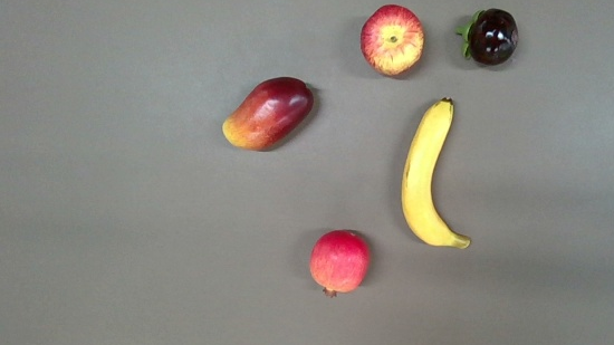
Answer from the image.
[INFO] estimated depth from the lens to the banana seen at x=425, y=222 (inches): 21.6
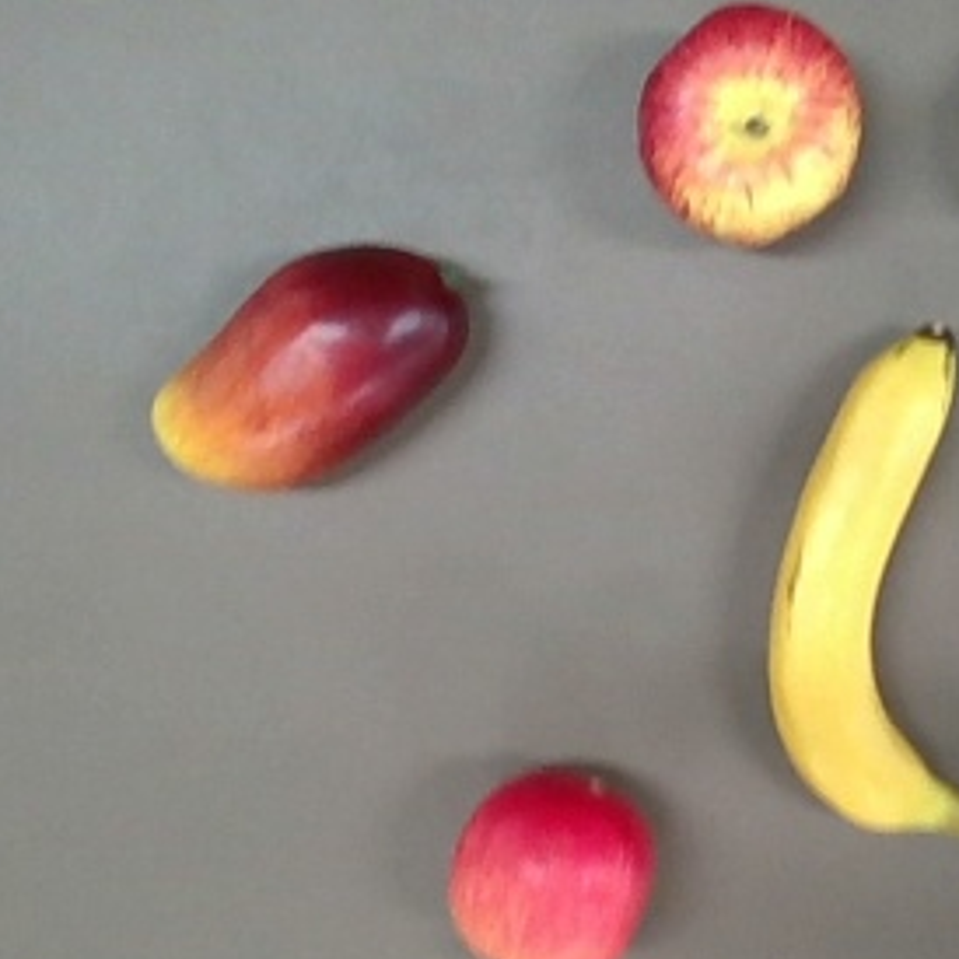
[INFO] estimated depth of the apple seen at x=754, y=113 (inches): 16.8
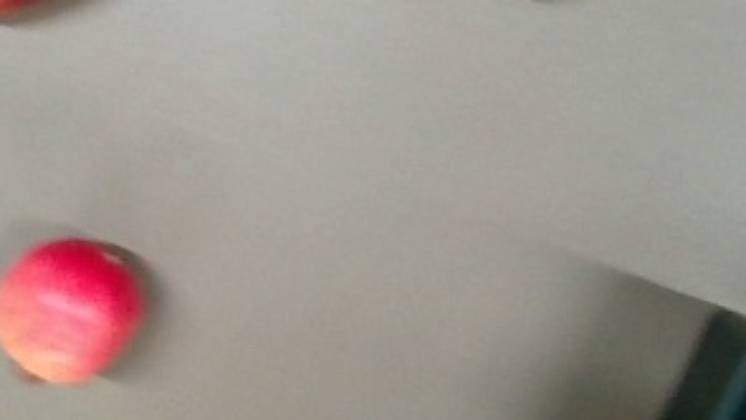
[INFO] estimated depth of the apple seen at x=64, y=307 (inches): 20.6
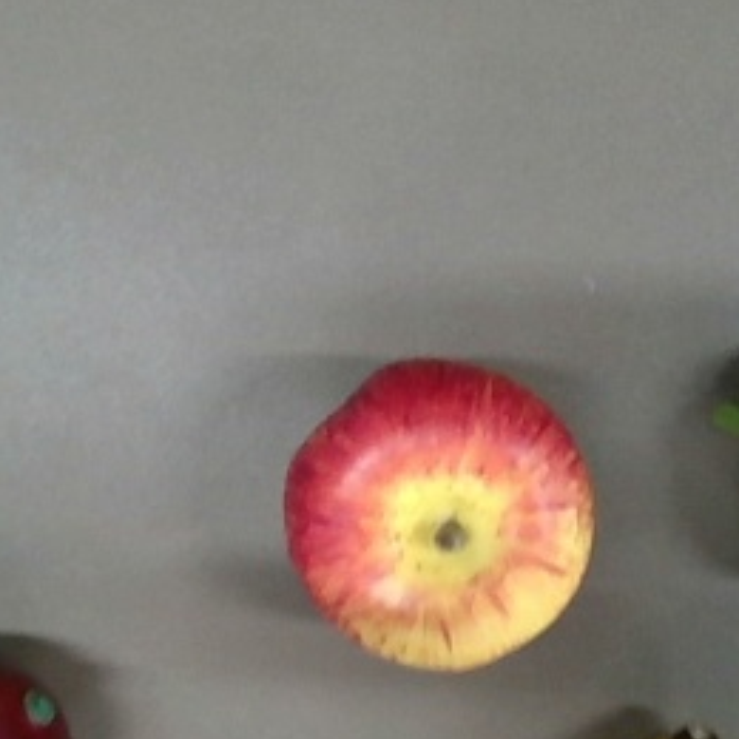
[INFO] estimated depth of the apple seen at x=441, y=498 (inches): 9.7
